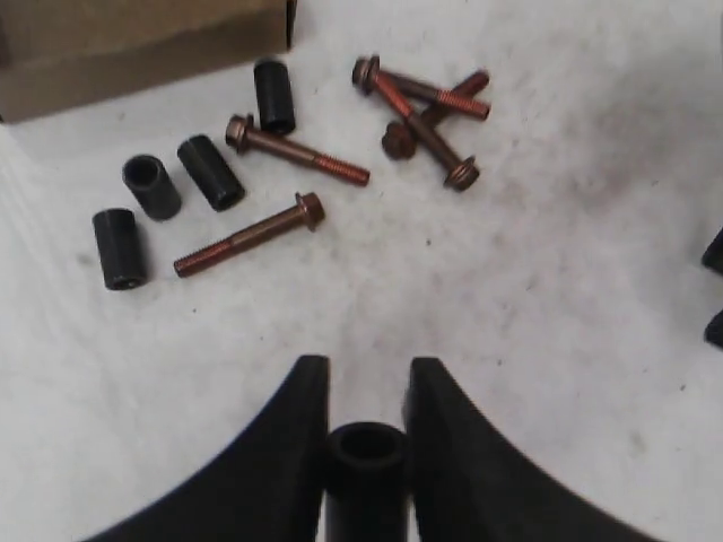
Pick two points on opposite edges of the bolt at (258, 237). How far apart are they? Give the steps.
Real size ~ 7.0 cm
Opposite edges: (193, 275), (321, 203)
Apparent size = sqrt((321 - 193)**2 + (275 - 203)**2) = 147 px
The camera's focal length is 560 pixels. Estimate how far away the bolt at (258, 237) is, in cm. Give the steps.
Distance = focal length * real size / apparent size = 560 * 7.0 / 147 = 26.7 cm
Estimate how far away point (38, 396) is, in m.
0.245
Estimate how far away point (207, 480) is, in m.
0.071
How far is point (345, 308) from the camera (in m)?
0.271
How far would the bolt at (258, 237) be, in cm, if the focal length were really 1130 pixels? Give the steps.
Distance = focal length * real size / apparent size = 1130 * 7.0 / 147 = 53.8 cm
